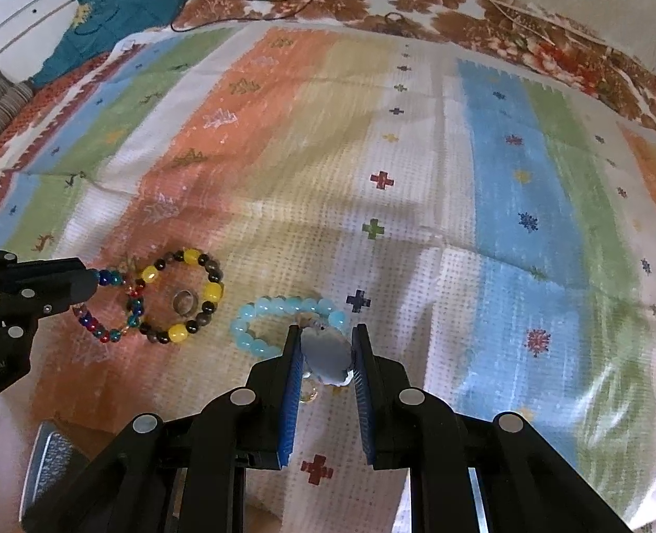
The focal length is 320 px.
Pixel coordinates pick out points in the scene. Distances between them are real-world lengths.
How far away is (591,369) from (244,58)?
547 mm

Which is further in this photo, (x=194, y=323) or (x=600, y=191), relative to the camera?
(x=600, y=191)

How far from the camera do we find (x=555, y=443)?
0.162 meters

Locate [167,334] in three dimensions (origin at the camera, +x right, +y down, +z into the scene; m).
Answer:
(-0.114, 0.049, 0.206)

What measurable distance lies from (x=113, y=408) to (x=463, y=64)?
0.601 meters

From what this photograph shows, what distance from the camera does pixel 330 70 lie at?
366 millimetres

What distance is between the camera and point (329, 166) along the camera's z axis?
0.903ft

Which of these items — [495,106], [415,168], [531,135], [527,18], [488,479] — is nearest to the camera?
[488,479]

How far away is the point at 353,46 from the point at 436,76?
0.455 feet

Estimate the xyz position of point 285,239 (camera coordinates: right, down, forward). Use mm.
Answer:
(-32, -20, 242)

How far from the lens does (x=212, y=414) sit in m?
0.067

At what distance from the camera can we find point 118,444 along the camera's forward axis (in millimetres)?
51

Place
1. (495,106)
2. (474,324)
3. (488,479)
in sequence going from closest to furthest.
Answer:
(488,479)
(474,324)
(495,106)

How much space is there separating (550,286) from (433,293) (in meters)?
0.109

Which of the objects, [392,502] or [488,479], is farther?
[392,502]

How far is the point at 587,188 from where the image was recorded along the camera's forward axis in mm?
280

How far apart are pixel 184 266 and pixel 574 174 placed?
42.4 cm

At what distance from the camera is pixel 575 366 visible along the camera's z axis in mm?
186

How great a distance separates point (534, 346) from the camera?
0.643 feet

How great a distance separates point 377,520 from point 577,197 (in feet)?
1.166

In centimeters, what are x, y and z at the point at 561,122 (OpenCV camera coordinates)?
(34.1, -20.9, 34.3)

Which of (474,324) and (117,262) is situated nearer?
(474,324)

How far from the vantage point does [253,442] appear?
6.5 centimetres
